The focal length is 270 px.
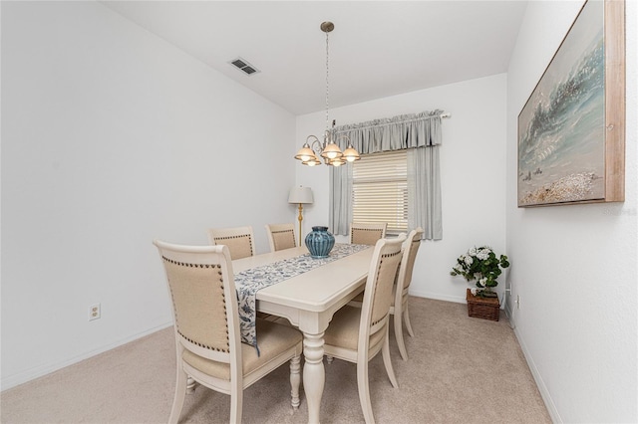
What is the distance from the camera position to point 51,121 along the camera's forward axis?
181 centimetres

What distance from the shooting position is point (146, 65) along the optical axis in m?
2.36

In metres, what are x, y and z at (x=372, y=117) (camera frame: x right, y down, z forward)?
(0.74, -1.31, 3.76)

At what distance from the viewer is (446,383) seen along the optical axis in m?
1.68

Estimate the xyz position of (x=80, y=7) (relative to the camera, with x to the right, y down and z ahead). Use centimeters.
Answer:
(-172, -147, 195)

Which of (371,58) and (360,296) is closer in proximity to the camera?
(360,296)

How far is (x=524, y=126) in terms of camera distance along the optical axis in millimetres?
2002

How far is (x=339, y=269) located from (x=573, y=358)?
3.82 ft

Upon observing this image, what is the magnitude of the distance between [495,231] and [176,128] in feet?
11.7

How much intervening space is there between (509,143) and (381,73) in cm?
154

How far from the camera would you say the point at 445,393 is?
1592 mm

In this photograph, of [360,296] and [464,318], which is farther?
[464,318]

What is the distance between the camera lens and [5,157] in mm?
1625

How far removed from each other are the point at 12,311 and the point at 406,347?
8.69 feet

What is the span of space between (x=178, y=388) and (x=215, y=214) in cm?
193

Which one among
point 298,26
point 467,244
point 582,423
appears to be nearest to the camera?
point 582,423

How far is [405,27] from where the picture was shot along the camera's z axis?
2.28 m

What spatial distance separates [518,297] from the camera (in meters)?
2.31

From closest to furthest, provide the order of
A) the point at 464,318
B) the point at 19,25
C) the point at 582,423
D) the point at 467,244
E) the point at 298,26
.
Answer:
the point at 582,423 < the point at 19,25 < the point at 298,26 < the point at 464,318 < the point at 467,244

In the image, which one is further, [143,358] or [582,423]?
[143,358]

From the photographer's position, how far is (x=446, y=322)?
2.61m

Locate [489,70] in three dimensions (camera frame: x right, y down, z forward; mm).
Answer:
(1864, -1549, 2955)

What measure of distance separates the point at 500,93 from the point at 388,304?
2876 millimetres
